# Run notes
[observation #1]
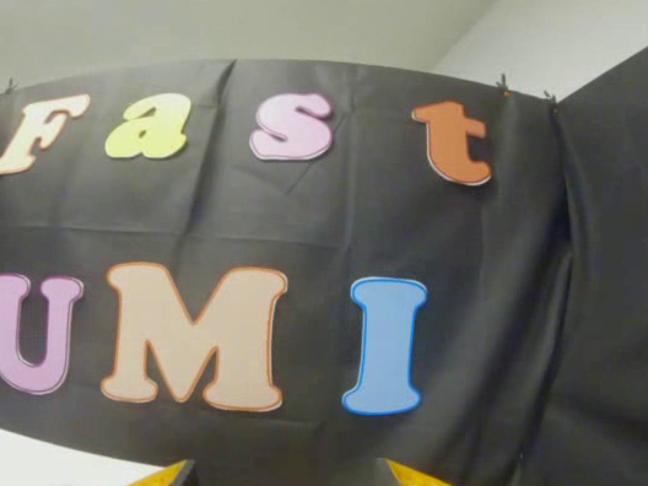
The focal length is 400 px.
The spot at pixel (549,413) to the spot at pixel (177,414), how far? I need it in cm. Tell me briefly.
Estimated: 79.7 centimeters.
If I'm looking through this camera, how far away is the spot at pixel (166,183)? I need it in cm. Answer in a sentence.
The spot at pixel (166,183) sits about 83.5 centimeters away.
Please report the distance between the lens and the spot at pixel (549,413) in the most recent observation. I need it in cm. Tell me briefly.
68.8 centimeters, roughly.
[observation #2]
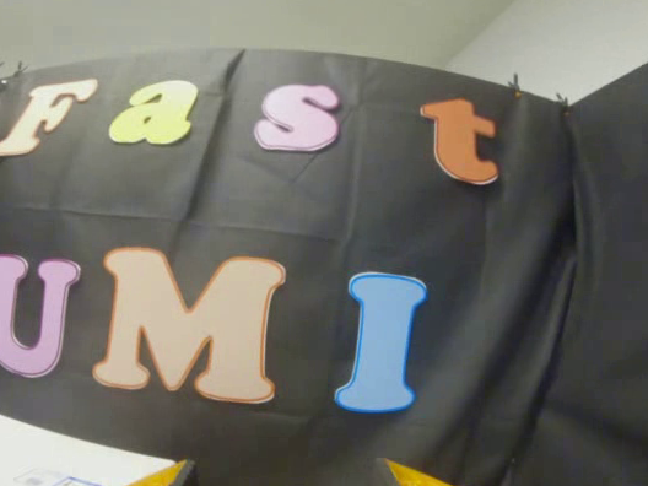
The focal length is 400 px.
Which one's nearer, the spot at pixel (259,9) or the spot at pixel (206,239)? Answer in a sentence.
The spot at pixel (206,239) is the nearer one.
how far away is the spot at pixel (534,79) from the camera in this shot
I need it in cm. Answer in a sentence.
The spot at pixel (534,79) sits about 112.0 centimeters away.
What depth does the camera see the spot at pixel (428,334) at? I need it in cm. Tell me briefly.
Approximately 77.1 centimeters.
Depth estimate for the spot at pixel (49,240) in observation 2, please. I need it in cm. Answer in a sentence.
That's 73.6 centimeters.
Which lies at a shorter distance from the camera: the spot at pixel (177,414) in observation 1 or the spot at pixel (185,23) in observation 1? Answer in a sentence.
The spot at pixel (177,414) in observation 1 sits closer.
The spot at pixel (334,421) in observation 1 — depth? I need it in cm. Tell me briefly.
70.2 centimeters or so.
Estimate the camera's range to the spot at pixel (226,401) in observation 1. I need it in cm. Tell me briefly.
Depth: 68.9 centimeters.
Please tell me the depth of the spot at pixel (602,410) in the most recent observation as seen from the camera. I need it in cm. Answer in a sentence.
I'd estimate 54.0 centimeters.
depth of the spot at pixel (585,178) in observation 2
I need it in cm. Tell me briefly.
Close to 79.6 centimeters.
